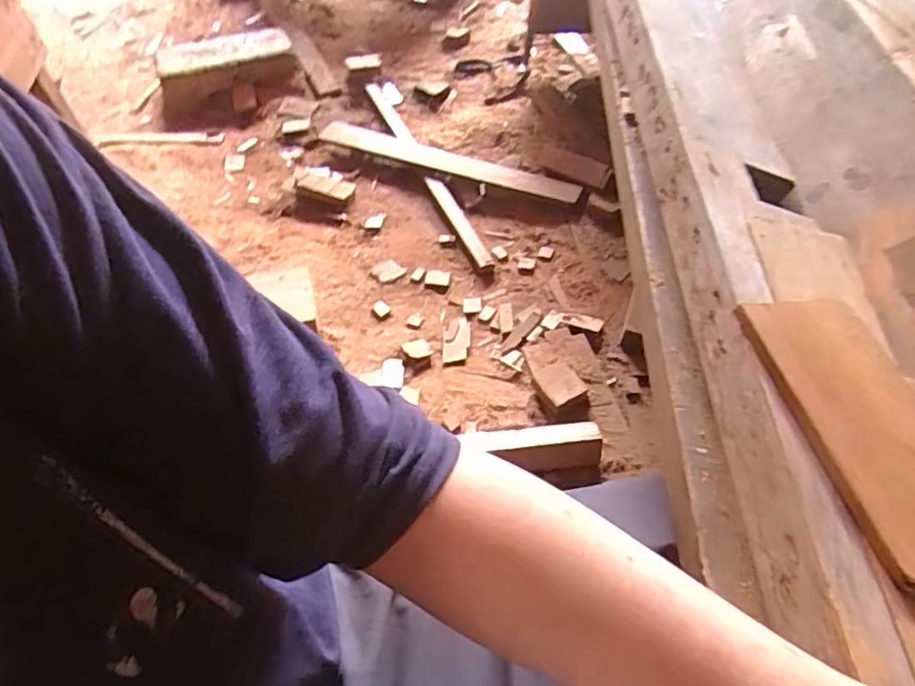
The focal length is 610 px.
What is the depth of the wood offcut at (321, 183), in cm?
111.5
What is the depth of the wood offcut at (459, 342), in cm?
91.4
